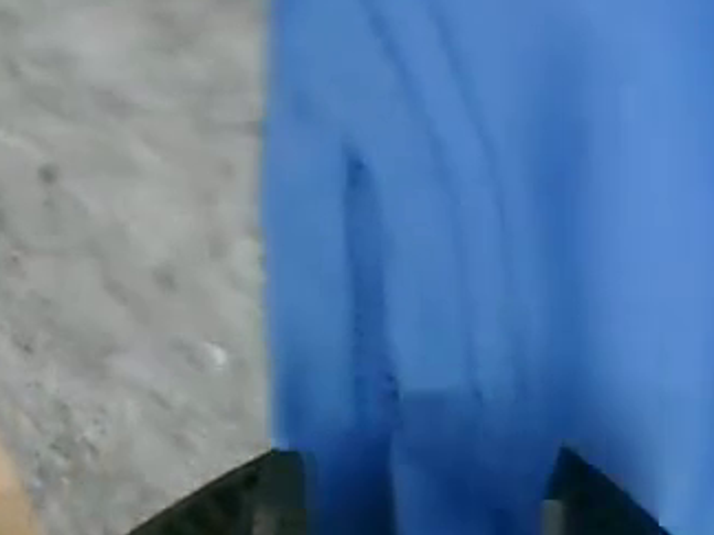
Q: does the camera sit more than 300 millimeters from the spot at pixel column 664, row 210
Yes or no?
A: no
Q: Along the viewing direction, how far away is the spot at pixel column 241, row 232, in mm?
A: 130
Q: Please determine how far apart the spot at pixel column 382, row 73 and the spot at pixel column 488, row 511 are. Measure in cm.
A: 5.9
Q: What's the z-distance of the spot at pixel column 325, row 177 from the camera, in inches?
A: 4.7
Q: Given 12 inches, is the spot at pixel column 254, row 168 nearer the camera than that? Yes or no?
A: yes
